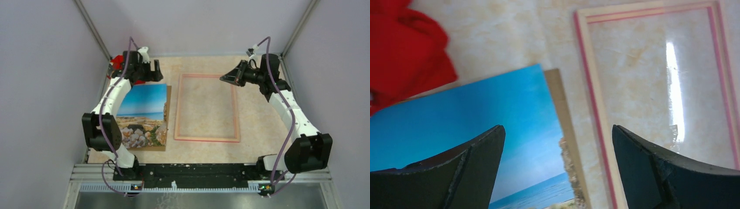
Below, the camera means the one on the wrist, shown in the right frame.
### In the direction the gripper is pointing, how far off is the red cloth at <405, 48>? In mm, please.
About 110 mm.

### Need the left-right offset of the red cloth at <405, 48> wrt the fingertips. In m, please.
Left 0.180 m.

